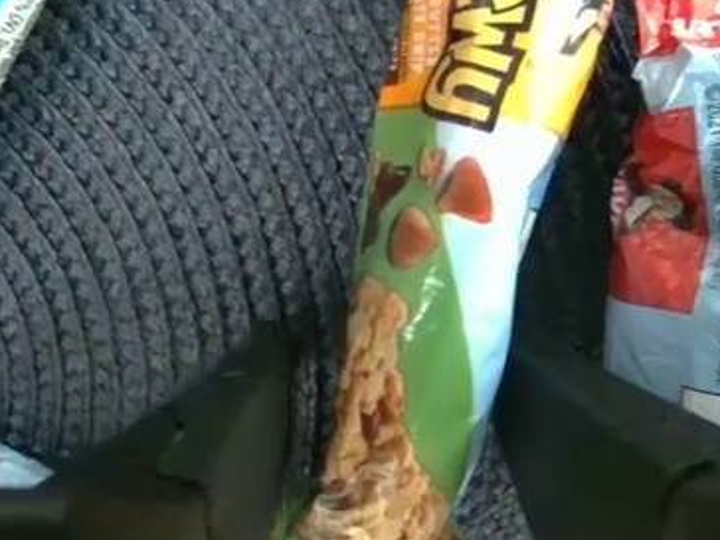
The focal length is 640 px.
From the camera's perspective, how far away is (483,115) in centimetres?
7.4

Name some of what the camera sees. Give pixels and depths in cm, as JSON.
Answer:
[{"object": "green-and-tan bar", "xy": [446, 248], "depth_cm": 7.6}]

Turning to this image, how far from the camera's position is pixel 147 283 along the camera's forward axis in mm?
107

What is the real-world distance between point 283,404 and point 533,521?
1.53 inches

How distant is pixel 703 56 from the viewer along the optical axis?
0.254 ft

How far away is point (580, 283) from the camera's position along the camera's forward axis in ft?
0.333

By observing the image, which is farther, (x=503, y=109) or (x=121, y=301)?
(x=121, y=301)

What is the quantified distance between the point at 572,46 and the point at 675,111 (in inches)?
0.64

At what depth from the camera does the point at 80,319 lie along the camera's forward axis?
10.9cm

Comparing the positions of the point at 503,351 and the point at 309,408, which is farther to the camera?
the point at 309,408

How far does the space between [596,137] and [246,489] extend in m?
0.071

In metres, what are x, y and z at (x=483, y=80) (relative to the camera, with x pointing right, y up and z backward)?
(0.014, 0.022, -0.074)

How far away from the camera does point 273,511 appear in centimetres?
9.5

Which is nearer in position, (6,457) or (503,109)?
(503,109)

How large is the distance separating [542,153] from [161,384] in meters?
0.073

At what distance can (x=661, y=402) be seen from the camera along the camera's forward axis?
3.03 inches

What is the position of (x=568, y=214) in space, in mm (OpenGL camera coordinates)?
(32, 9, -100)

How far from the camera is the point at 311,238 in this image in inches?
4.10
